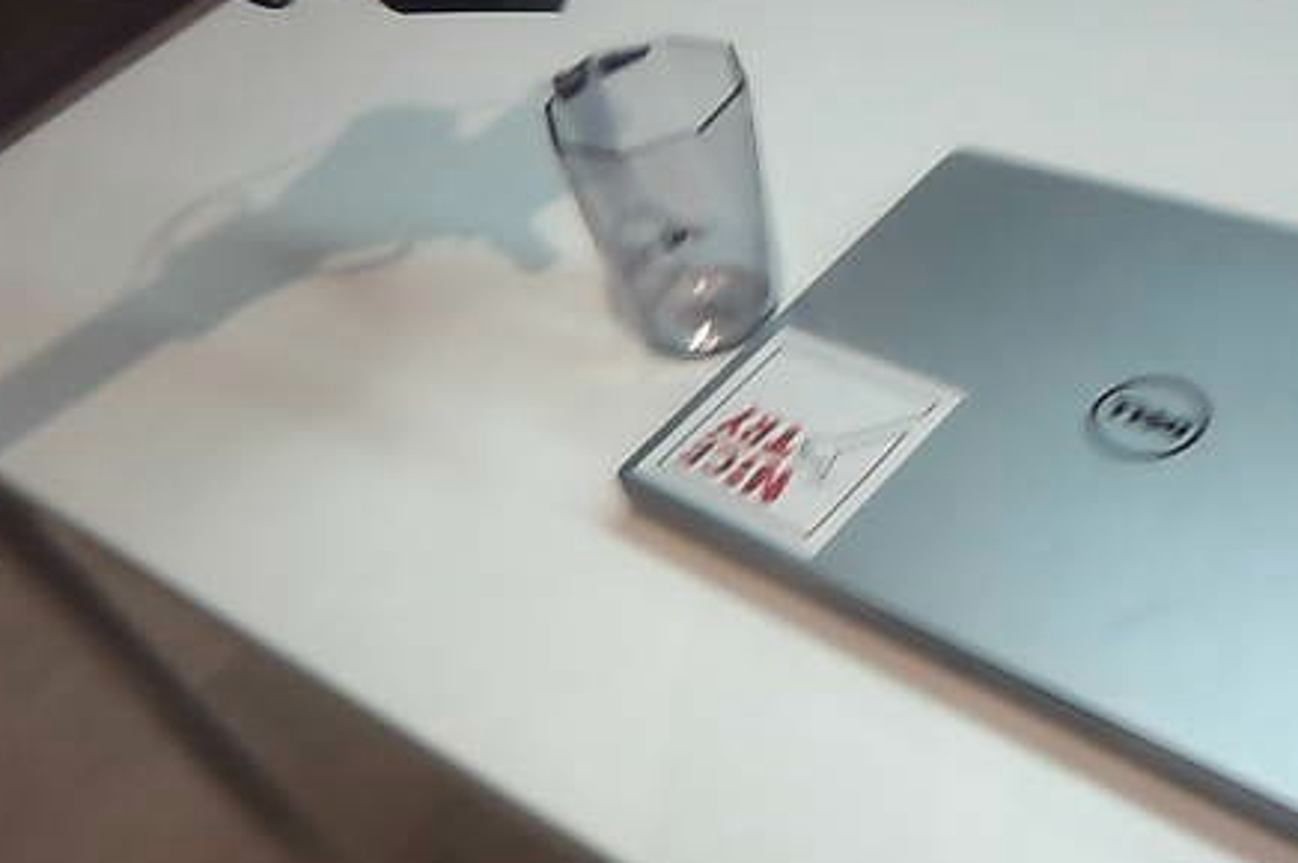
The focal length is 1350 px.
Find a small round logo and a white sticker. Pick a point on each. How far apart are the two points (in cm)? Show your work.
Small round logo: pixel (1147, 424), depth ≈ 47.0 cm
White sticker: pixel (799, 441), depth ≈ 50.2 cm
Offset in the image plane ≈ 12.0 cm
Depth offset = 50.2 - 47.0 = 3.2 cm
Distance = √(offset in the image plane² + depth offset²) = √(12.0² + 3.2²) = 12.4 cm
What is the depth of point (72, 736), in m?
1.655
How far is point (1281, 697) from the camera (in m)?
0.391
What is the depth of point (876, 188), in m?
0.630
